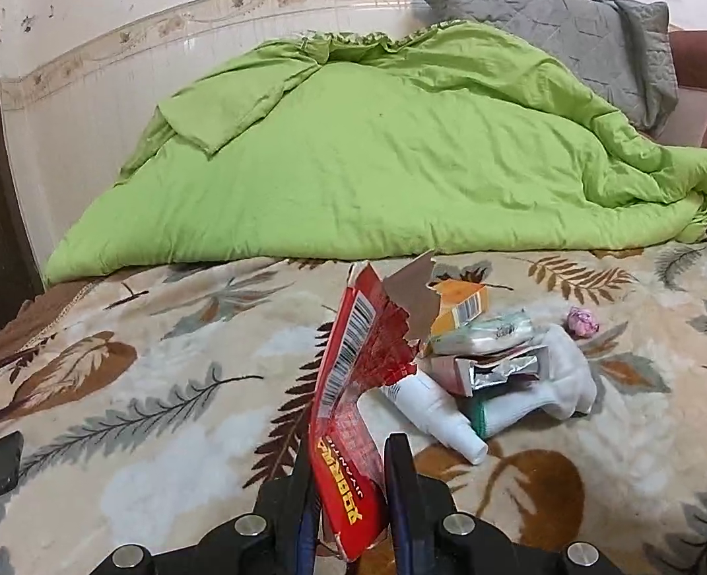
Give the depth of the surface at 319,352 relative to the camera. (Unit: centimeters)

Approx. 34 cm

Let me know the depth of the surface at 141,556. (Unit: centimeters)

Approx. 6 cm

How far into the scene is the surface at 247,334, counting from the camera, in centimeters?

Approx. 34 cm

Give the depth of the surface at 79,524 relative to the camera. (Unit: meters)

Approx. 0.17 m

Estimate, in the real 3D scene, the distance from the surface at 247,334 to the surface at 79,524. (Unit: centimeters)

Approx. 21 cm

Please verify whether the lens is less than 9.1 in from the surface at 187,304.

No

